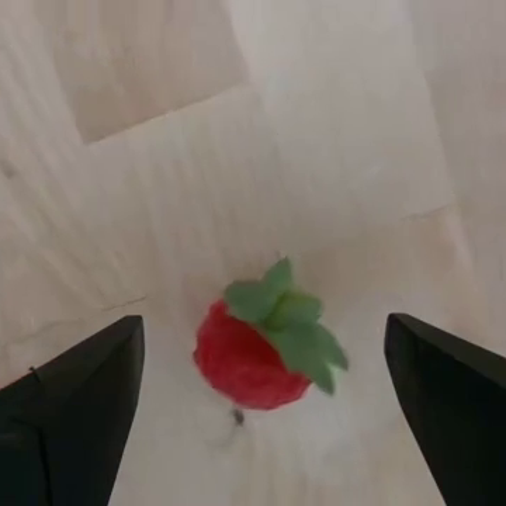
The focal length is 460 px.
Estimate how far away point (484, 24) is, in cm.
12.3
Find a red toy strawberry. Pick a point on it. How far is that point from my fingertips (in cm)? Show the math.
Where the fingertips would meet: pixel (264, 333), depth ≈ 10.9 cm
Red toy strawberry: pixel (269, 352), depth ≈ 12.1 cm
Forward = object depth − fingertip depth = 12.1 − 10.9 = 1.2 cm
Right of the fingertips ≈ 0.3 cm
Down from the fingertips ≈ 0.7 cm
Total distance = √(forward² + right² + down²) = √(1.2² + 0.3² + 0.7²) = 1.4 cm
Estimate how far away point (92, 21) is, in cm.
12.0
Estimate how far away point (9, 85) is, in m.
0.12
